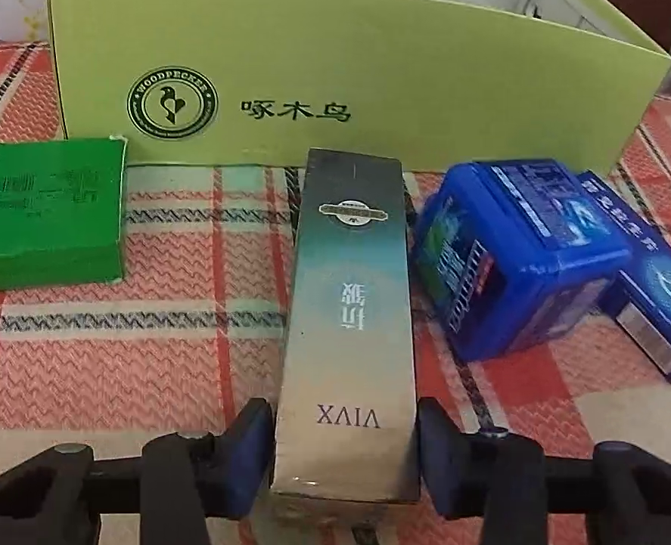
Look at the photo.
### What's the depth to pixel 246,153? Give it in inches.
9.2in

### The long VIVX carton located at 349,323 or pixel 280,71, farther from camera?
pixel 280,71

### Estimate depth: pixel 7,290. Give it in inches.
7.0in

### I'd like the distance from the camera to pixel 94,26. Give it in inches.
6.8in

